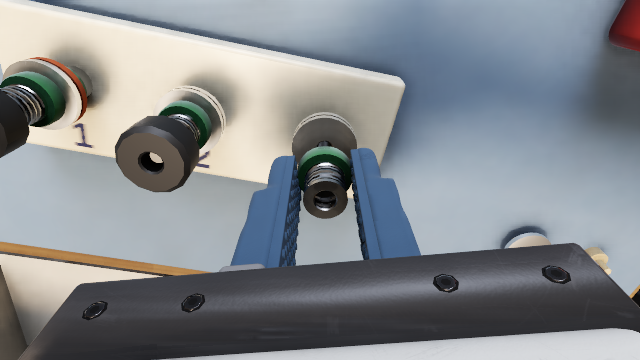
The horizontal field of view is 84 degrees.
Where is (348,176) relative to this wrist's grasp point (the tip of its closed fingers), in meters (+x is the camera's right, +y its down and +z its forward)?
(0.010, 0.003, -0.007)

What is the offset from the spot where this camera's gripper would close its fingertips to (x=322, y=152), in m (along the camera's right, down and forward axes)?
(-0.001, -0.008, -0.012)

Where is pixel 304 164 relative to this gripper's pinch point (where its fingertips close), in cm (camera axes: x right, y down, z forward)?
(-0.9, -0.3, -1.0)

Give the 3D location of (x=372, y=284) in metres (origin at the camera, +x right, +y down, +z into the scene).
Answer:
(0.010, 0.021, 0.071)

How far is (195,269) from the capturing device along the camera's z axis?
0.291 m

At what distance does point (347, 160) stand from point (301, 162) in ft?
0.066

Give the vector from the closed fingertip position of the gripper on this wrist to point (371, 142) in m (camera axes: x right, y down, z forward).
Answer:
(0.029, -0.018, 0.049)

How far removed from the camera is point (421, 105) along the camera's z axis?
0.728ft

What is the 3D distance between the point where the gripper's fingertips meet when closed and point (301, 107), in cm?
5.5

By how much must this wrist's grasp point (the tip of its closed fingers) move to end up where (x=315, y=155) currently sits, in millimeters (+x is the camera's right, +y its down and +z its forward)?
(-4, -6, -12)

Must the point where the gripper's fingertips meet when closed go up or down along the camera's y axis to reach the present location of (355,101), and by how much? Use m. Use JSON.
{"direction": "up", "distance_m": 0.040}

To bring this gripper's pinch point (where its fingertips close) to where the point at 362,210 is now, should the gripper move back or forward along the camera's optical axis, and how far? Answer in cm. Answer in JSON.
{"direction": "back", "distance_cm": 4.8}

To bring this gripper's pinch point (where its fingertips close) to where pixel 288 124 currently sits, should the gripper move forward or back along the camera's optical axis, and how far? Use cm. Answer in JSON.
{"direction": "forward", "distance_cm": 4.3}

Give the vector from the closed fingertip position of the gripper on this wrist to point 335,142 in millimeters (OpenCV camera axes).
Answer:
(6, -15, 18)

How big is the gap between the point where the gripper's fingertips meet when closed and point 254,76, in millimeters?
71

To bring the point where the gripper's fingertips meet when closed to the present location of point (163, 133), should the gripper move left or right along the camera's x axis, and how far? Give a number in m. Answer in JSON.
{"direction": "left", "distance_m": 0.062}

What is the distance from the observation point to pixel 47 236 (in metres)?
0.274

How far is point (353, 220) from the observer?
266 mm
